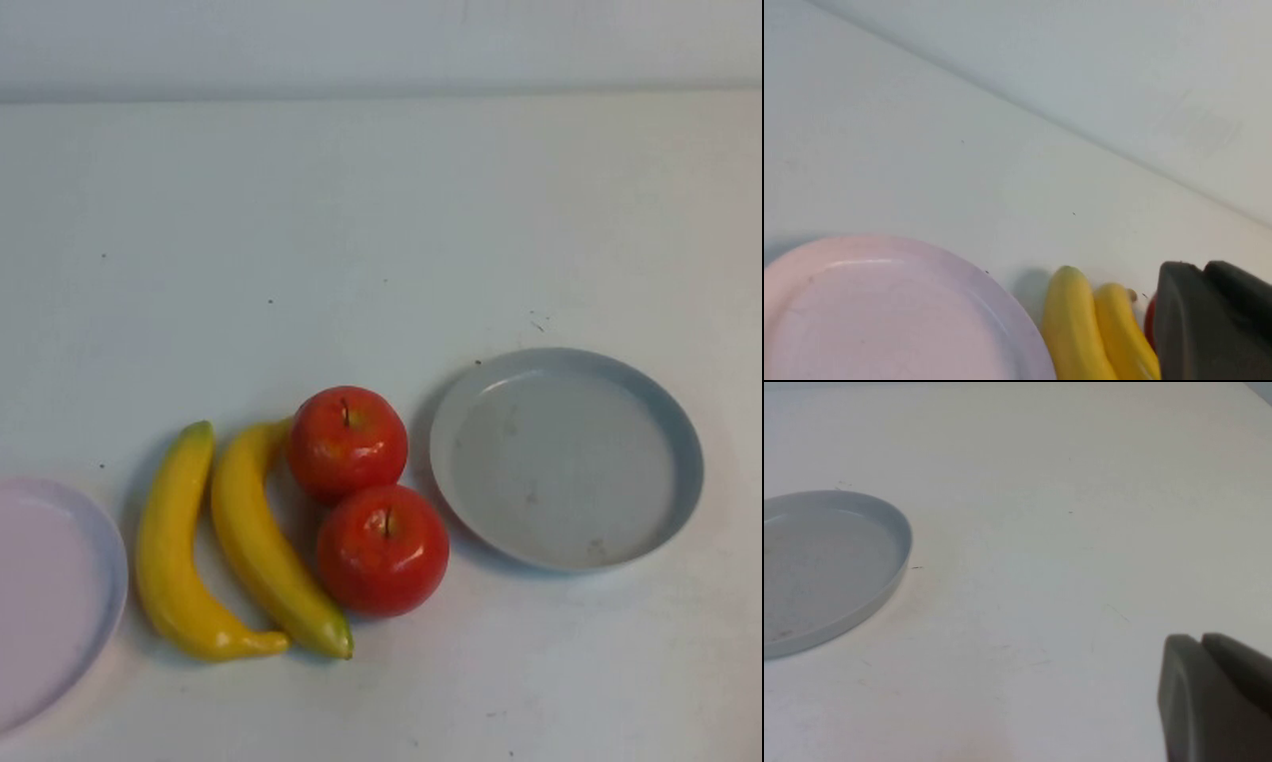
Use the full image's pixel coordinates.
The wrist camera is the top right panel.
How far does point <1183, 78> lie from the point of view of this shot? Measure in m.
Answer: 0.73 m from the camera.
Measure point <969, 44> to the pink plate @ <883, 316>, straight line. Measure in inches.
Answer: 21 in or so.
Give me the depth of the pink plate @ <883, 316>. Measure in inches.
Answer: Its depth is about 12 in.
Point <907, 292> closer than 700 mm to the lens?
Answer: yes
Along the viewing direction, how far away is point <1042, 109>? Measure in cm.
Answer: I'd say 78 cm.
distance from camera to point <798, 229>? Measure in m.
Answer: 0.34 m, roughly.
